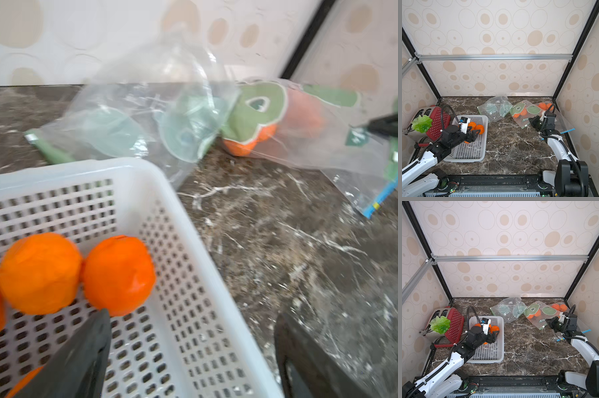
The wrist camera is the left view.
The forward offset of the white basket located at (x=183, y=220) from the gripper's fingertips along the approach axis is 12.0 cm.
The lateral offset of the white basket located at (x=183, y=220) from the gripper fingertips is 0.6 cm left.
